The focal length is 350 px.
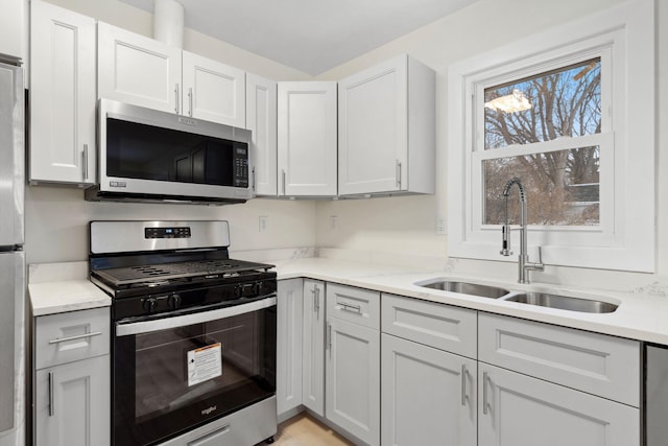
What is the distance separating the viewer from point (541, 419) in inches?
46.9

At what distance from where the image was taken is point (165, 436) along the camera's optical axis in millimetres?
1528

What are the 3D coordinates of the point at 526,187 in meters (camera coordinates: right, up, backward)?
(1.04, 0.19, -1.90)

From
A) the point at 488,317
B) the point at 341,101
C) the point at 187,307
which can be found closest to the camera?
the point at 488,317

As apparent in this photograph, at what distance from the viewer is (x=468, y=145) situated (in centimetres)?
209

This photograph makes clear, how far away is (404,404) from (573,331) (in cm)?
82

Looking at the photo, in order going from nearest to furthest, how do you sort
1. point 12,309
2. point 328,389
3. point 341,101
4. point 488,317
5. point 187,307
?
point 12,309 → point 488,317 → point 187,307 → point 328,389 → point 341,101

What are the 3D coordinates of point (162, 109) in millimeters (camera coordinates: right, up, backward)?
(-911, 604, -1873)

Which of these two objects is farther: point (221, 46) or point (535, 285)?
point (221, 46)

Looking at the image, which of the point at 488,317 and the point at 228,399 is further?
the point at 228,399

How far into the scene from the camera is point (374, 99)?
7.16 feet

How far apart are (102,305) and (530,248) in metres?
1.96

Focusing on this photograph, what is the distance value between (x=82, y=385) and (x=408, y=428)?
4.42 ft

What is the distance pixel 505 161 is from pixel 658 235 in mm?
744

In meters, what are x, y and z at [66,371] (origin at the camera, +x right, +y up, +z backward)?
(-0.98, -0.54, -1.29)

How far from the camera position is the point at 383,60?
8.29 ft

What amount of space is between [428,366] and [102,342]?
4.32 feet

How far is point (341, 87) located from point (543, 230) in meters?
1.50

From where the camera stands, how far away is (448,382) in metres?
1.44

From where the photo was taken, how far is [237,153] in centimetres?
209

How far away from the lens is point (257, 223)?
2648 millimetres

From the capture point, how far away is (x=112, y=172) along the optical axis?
163 centimetres

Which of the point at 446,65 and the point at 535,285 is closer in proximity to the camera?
the point at 535,285
